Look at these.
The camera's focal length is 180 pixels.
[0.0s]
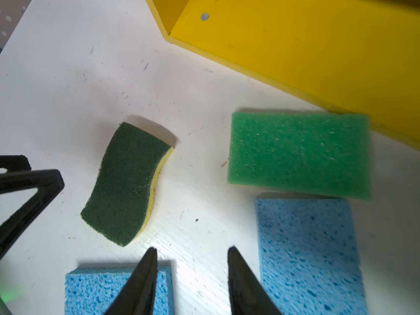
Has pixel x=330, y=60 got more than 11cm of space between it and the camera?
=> Yes
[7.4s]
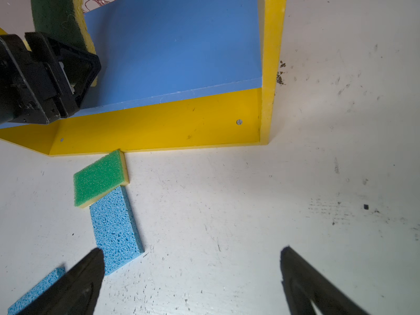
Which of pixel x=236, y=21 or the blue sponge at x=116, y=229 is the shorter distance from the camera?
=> Pixel x=236, y=21
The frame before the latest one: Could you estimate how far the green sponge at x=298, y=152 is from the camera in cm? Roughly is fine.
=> 17cm
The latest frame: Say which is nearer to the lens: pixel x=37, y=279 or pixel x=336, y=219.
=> Pixel x=336, y=219
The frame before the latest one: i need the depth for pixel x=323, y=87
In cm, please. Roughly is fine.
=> 18cm
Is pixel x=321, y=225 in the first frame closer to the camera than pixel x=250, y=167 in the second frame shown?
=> Yes
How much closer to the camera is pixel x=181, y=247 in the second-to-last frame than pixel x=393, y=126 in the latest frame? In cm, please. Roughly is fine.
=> 7cm
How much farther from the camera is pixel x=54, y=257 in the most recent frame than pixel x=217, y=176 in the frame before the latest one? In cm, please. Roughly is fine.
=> 12cm
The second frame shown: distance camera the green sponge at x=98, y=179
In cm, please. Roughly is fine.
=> 33cm
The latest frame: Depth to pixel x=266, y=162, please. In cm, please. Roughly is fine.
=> 28cm
